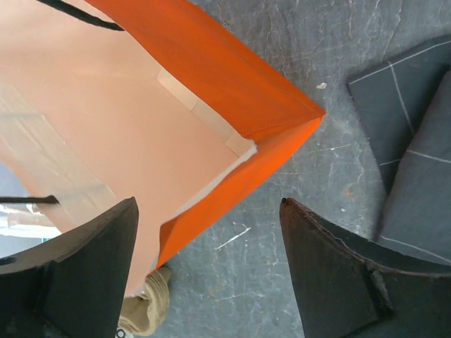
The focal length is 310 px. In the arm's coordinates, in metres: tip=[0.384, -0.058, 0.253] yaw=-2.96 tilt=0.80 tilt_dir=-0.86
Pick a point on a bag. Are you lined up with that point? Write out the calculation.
Bag: pixel (106, 139)
Spot straight below the gripper: (306, 144)
Error right in the picture: about -0.127 m
Error up in the picture: about 0.019 m
Picture right, in the arm's axes = (cos(yaw), sin(yaw)) = (cos(-2.96), sin(-2.96)) = (-0.984, -0.181)
Picture up, in the arm's axes = (-sin(yaw), cos(yaw)) = (0.181, -0.984)
Move = error right * picture right + error up * picture up = -0.127 * (-0.984, -0.181) + 0.019 * (0.181, -0.984) = (0.128, 0.004) m
Target = tip + move = (0.384, -0.058) + (0.128, 0.004) = (0.512, -0.054) m
Length of the move = sqrt(0.128^2 + 0.004^2) = 0.128 m
Lined up (within 0.02 m)? 0.128 >= 0.02, so no
